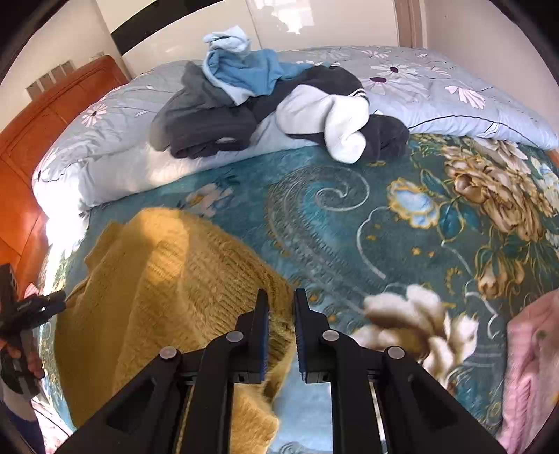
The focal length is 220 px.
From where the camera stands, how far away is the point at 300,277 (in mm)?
228

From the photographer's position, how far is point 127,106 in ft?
1.989

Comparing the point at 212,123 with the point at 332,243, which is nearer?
the point at 332,243

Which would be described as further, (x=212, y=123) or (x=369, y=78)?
(x=369, y=78)

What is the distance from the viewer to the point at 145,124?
2.021 ft

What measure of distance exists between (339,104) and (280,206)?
0.539 ft

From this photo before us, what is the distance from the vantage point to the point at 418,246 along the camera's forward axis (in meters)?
0.207

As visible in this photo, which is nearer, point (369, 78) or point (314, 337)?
point (314, 337)

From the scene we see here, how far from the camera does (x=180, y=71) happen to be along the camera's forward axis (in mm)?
807

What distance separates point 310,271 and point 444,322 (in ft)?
0.519

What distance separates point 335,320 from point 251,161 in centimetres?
29.1

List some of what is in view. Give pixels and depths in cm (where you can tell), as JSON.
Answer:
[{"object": "pale blue floral quilt", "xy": [437, 91]}, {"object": "pink garment", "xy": [531, 367]}, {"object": "orange wooden headboard", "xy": [31, 147]}, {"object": "sweater", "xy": [168, 293], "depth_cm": 18.3}]

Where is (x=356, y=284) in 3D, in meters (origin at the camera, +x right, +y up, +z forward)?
(0.079, -0.045, 0.207)

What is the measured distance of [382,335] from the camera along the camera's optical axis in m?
0.172

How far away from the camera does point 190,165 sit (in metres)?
0.371

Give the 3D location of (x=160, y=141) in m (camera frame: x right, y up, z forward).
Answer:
(-0.207, 0.174, 0.306)

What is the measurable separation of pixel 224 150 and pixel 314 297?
28.7 cm

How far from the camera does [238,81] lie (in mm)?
277
